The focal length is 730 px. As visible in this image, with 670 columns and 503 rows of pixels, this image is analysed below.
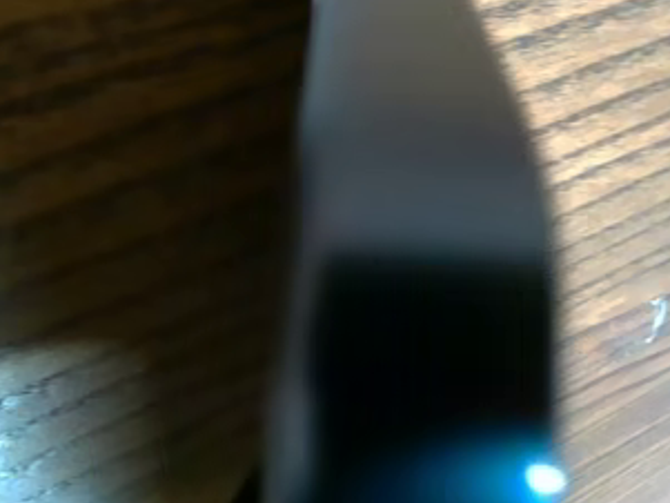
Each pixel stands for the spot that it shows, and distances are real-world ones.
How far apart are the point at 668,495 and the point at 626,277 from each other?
168 millimetres

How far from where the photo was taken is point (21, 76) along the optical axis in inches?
2.72

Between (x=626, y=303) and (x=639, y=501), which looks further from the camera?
(x=639, y=501)

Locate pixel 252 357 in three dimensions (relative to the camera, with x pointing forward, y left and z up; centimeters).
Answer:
(10.9, 1.3, -1.6)

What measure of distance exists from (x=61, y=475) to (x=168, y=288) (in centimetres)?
3.2

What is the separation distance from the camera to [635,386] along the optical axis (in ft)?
0.685

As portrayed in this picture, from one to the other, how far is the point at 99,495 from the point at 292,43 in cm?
7.1

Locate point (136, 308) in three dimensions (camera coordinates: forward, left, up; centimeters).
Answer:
(9.2, 2.5, -0.7)

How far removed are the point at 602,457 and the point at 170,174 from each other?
18.6cm

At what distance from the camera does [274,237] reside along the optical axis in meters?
0.099

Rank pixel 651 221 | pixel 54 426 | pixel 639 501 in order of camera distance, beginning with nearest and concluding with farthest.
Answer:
pixel 54 426, pixel 651 221, pixel 639 501

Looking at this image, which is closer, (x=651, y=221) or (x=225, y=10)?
(x=225, y=10)

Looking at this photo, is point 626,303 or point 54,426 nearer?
point 54,426

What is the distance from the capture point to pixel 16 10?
2.59 inches

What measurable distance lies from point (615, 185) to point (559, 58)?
0.040 metres

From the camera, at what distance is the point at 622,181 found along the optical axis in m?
0.146

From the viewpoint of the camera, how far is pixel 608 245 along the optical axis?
15.7cm

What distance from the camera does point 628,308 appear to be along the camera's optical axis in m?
0.179

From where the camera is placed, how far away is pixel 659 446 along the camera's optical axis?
0.253 metres

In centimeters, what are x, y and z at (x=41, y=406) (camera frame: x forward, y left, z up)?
(9.1, 3.8, -2.0)

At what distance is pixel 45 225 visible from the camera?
7.9cm

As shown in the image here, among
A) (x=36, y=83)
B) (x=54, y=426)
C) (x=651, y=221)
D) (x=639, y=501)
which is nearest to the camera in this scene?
(x=36, y=83)
